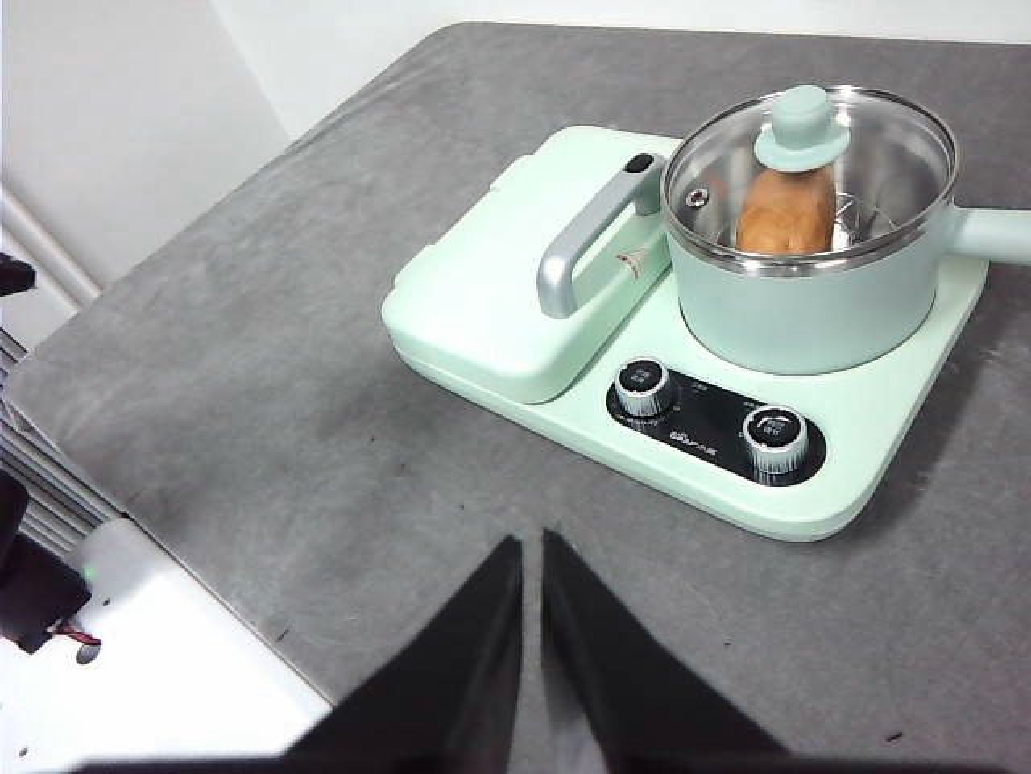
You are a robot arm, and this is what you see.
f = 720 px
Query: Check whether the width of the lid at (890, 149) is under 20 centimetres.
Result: yes
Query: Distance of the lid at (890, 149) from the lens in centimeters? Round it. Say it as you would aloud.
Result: forty-two centimetres
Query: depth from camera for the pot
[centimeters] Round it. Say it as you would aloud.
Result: thirty-nine centimetres
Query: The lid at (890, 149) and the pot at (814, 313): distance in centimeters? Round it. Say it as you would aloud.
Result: eleven centimetres
